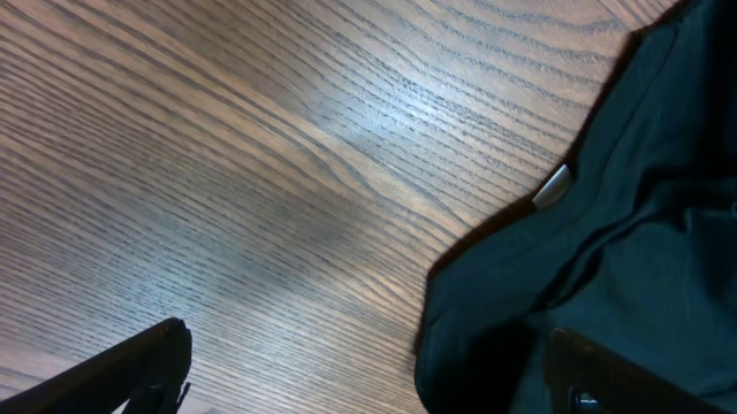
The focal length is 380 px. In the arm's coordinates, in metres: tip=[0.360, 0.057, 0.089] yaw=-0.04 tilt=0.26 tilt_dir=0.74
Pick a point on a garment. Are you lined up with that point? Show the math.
Garment: at (613, 268)
Where the gripper would land: (332, 223)
Error right in the picture ~ 0.168 m
Error up in the picture ~ -0.036 m
Picture right, in the arm's axes = (cos(yaw), sin(yaw)) = (cos(-0.04), sin(-0.04)) = (0.999, -0.040)
Picture up, in the arm's axes = (-sin(yaw), cos(yaw)) = (0.040, 0.999)
Move = error right * picture right + error up * picture up = 0.168 * (0.999, -0.040) + (-0.036) * (0.040, 0.999) = (0.166, -0.043) m
Target = tip + move = (0.360, 0.057) + (0.166, -0.043) = (0.526, 0.014) m
Distance to move = sqrt(0.166**2 + (-0.043)**2) = 0.171 m
Lined up (within 0.02 m)? 0.171 >= 0.02, so no
